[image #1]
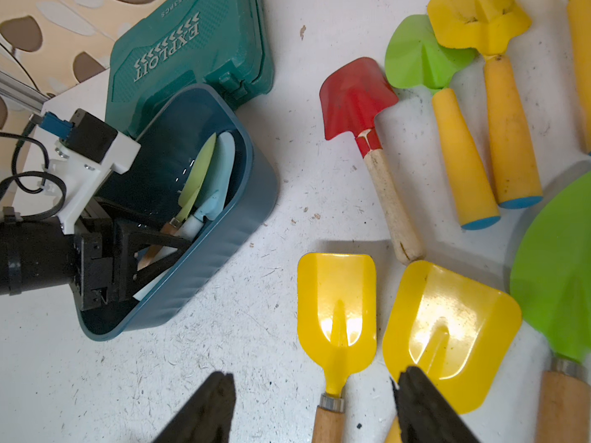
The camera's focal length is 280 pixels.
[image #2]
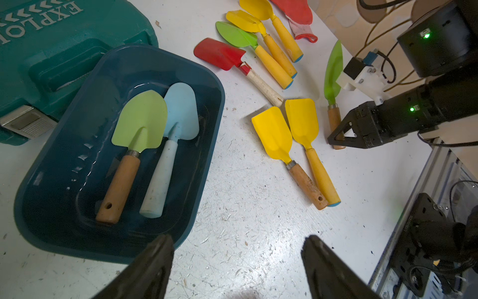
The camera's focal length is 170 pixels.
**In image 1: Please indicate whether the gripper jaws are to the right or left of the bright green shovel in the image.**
left

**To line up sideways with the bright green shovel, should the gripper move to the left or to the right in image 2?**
right

